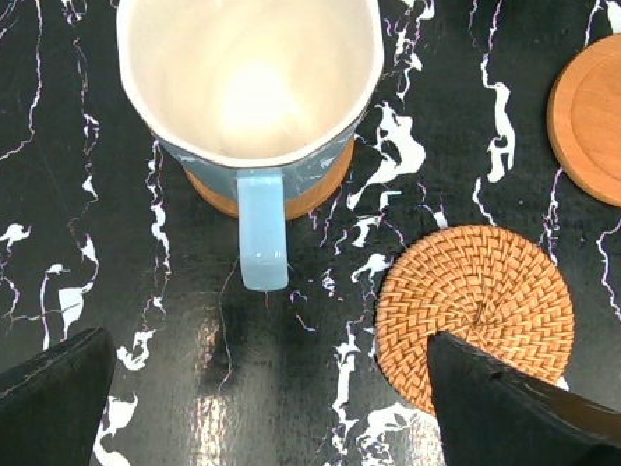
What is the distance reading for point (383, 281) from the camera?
279 millimetres

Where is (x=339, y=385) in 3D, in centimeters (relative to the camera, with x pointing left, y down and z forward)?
(-1.5, 7.7, 27.1)

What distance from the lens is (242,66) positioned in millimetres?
259

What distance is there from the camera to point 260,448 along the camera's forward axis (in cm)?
26.5

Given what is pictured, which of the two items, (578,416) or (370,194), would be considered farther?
(370,194)

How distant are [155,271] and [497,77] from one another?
204 millimetres

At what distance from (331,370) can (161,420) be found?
3.55 inches

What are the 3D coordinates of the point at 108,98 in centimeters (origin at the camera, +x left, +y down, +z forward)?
(10.8, -7.2, 28.8)

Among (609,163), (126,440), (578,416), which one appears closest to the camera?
(578,416)

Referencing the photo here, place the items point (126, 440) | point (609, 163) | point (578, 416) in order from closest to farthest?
point (578, 416)
point (126, 440)
point (609, 163)

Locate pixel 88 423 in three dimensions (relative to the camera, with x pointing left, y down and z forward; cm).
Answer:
(5.4, 4.6, 12.6)

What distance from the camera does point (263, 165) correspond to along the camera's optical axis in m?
0.17

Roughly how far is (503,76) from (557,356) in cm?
14.6

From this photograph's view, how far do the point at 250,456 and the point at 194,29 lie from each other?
0.650 feet

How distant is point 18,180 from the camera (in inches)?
11.04

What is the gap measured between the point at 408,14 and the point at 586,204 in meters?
0.14

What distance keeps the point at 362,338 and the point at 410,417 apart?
4.6 centimetres

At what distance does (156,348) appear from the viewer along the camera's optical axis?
0.27m

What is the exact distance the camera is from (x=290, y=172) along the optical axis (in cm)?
18.1

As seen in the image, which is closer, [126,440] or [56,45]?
[126,440]

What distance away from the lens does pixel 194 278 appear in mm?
276

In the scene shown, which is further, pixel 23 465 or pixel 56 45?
pixel 56 45

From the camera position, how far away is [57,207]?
279mm
